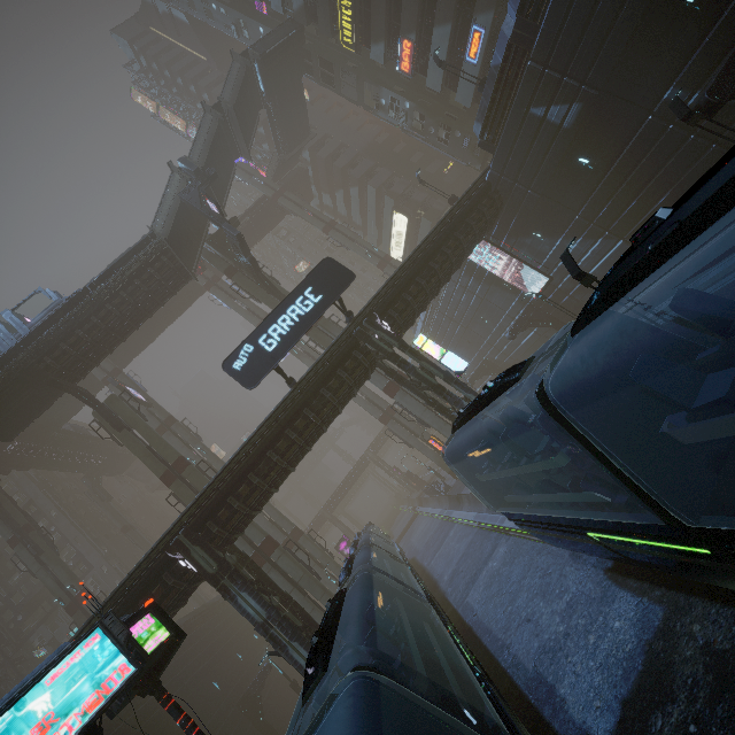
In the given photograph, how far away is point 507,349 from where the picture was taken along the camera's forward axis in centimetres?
3716

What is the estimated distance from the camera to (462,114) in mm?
34750

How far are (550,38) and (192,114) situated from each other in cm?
6301

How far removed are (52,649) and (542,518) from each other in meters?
68.9

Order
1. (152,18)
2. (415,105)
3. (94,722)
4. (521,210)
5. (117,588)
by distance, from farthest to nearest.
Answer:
(152,18)
(415,105)
(521,210)
(117,588)
(94,722)

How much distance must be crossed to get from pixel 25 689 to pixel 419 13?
40724mm

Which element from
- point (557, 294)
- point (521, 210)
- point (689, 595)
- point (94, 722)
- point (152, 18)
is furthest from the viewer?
point (152, 18)

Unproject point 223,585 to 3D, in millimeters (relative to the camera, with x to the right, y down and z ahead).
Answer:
(-6410, 9679, 16344)

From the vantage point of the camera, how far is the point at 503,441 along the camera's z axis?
29.4 feet

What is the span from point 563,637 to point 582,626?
83 cm

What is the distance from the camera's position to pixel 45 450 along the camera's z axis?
4456 cm

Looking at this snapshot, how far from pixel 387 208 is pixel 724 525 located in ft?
170

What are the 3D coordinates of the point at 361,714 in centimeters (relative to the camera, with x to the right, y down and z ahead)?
(-9, 470, 498)

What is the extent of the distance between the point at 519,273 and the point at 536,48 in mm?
14321

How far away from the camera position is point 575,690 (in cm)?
948

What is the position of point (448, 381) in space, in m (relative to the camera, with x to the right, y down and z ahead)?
(4.31, 0.76, 19.58)

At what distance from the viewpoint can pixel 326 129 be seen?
174ft

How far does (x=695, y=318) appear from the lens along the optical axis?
183 inches

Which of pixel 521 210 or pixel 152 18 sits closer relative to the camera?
pixel 521 210

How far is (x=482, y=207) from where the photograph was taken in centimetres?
2294

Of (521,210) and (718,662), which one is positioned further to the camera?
(521,210)

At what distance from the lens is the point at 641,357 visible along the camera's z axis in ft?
14.9
